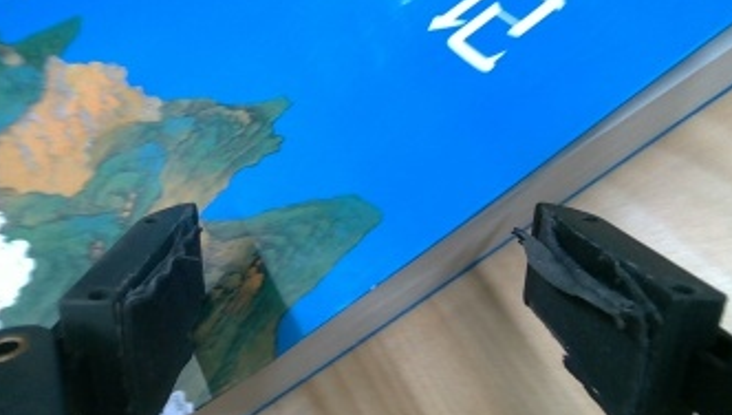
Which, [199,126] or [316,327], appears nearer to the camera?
[316,327]

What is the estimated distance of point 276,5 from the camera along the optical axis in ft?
0.493

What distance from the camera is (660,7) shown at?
125 mm

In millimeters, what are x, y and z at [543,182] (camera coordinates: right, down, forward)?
(35, -5, 100)

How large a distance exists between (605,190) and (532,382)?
52mm

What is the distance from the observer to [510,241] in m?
0.126

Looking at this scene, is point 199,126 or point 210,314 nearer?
point 210,314

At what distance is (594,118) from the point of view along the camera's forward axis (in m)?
0.106

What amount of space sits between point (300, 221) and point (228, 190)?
0.079 ft

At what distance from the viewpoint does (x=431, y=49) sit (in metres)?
0.119

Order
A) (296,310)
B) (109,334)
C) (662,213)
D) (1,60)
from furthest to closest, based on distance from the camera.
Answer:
(1,60)
(662,213)
(296,310)
(109,334)

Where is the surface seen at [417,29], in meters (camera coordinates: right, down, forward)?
(0.013, -0.046, 0.124)

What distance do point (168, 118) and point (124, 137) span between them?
16 millimetres

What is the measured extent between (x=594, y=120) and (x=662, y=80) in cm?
3.0

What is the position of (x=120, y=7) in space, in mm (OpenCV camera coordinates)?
(-92, -74, 169)

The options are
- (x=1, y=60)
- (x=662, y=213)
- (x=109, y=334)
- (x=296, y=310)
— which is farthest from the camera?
(x=1, y=60)

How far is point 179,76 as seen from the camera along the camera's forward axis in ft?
0.483

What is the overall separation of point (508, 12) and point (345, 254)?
74 millimetres

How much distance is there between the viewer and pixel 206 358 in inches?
3.71

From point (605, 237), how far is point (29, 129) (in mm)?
175

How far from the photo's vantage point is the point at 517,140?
9.9 cm

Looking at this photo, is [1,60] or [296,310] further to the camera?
[1,60]

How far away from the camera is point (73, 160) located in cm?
14.3
